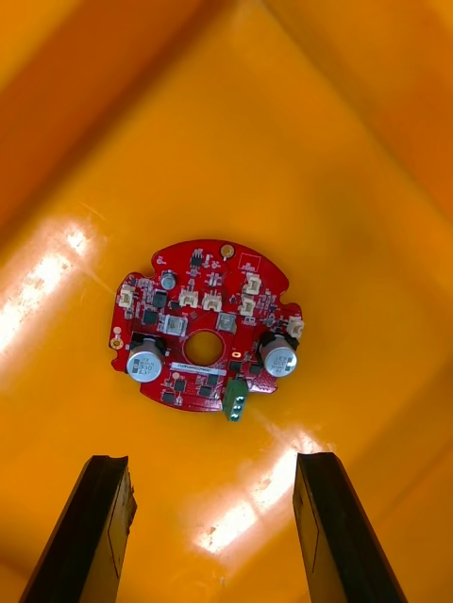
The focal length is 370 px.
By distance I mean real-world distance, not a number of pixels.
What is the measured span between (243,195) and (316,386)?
0.361 feet

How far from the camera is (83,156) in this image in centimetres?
17.0

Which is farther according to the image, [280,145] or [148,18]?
[280,145]

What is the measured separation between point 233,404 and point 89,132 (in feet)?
0.469

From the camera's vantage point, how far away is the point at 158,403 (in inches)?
7.63

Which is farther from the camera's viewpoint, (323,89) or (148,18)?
(323,89)

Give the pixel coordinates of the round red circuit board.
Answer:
(202, 339)

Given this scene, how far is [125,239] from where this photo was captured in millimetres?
178

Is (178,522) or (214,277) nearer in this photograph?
(214,277)

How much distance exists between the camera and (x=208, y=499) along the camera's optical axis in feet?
0.678

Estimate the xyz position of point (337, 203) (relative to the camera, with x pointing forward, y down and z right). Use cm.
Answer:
(18.9, -4.5, 6.1)

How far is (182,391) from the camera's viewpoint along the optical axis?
0.620 ft

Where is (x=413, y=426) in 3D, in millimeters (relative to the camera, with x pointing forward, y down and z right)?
(215, 78, 115)

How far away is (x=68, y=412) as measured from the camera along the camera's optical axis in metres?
0.189

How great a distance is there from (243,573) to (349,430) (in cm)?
10.7

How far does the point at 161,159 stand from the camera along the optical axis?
0.175 m

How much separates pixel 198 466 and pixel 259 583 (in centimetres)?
8.8

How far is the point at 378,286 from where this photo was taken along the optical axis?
0.199 metres
